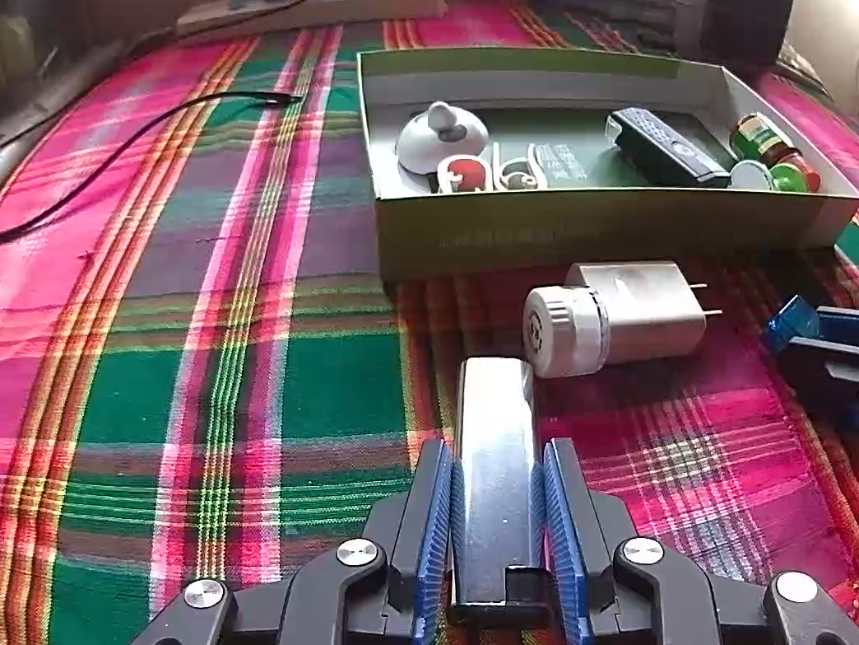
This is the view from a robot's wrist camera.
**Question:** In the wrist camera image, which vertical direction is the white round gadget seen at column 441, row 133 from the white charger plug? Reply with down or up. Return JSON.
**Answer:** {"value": "up"}

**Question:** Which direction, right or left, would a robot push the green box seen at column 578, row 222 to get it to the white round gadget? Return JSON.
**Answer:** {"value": "left"}

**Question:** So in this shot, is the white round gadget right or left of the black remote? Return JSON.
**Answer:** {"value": "left"}

